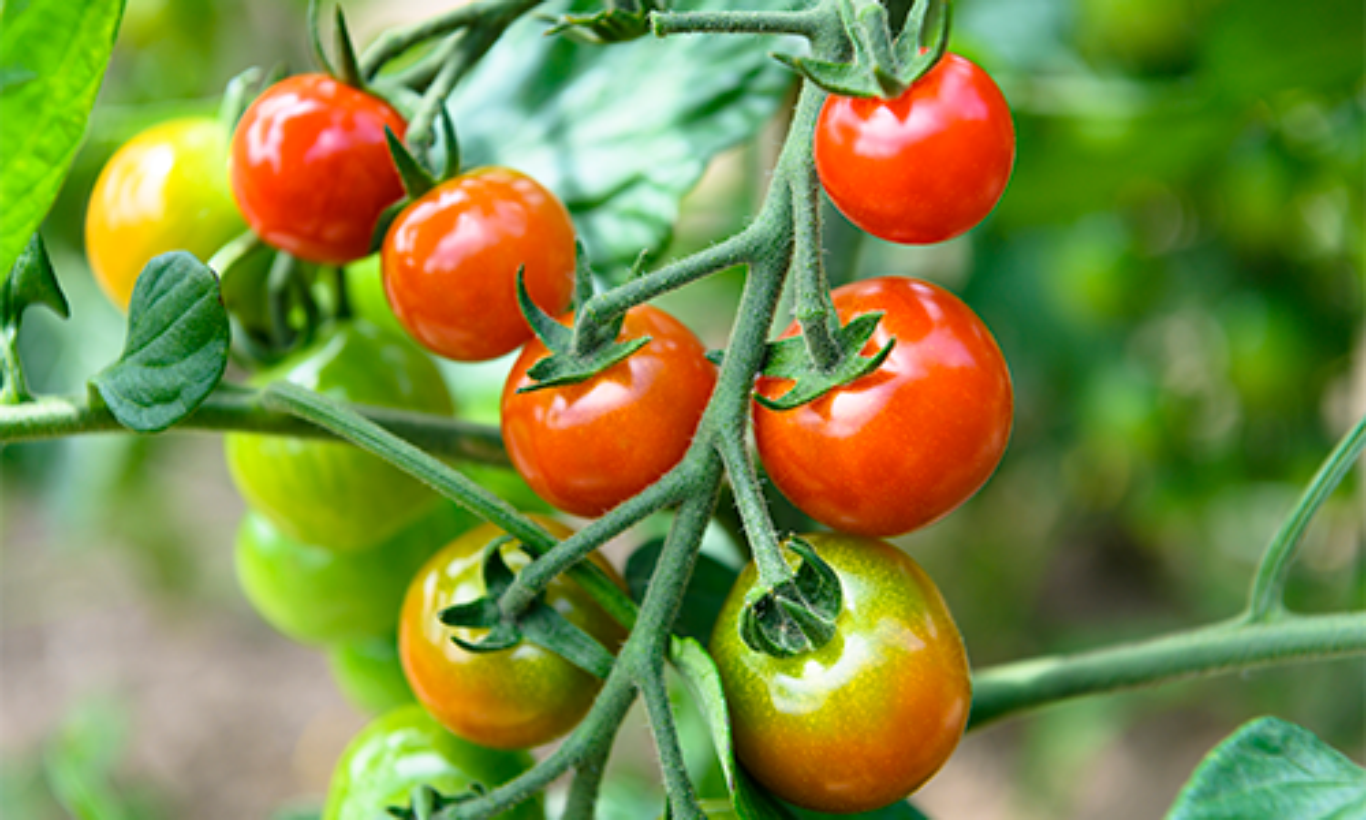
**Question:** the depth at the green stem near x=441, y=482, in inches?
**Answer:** ~7.6 inches

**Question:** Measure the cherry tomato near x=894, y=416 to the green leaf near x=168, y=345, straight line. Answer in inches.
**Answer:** ~3.3 inches

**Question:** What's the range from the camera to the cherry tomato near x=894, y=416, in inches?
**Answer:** ~7.2 inches

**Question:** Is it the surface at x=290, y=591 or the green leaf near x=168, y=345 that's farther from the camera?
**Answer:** the surface at x=290, y=591

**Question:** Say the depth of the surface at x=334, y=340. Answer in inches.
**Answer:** ~9.8 inches

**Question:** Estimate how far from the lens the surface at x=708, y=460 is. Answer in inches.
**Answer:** ~7.2 inches

